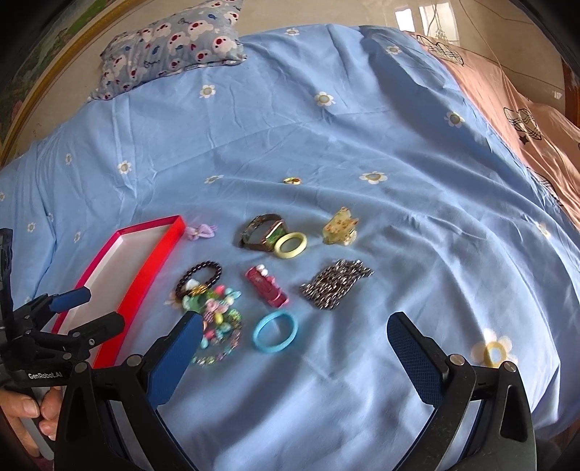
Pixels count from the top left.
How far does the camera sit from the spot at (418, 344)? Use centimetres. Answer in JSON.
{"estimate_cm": 7.3}

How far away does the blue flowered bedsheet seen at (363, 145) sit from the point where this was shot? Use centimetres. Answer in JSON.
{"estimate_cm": 43.8}

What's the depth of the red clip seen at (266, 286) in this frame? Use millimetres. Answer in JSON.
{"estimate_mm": 209}

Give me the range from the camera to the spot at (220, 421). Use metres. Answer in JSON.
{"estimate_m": 0.120}

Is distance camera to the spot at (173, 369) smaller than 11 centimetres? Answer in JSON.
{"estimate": true}

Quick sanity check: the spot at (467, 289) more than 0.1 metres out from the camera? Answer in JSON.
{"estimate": true}

